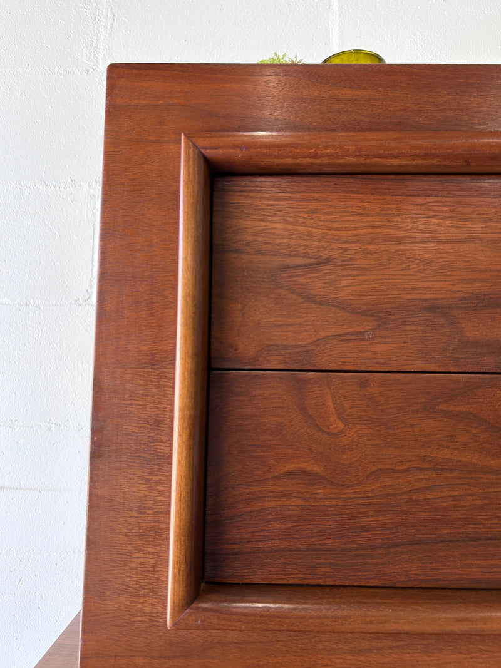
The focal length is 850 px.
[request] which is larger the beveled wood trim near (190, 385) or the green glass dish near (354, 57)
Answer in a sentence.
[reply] Physically, out of the green glass dish near (354, 57) and the beveled wood trim near (190, 385), the larger is the beveled wood trim.
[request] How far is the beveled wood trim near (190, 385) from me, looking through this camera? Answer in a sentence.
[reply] The camera depth at the beveled wood trim near (190, 385) is 27 in.
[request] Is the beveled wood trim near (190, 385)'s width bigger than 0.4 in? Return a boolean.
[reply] True
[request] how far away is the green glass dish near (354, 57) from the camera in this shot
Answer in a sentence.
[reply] The camera's distance to the green glass dish near (354, 57) comes out to 34 in.
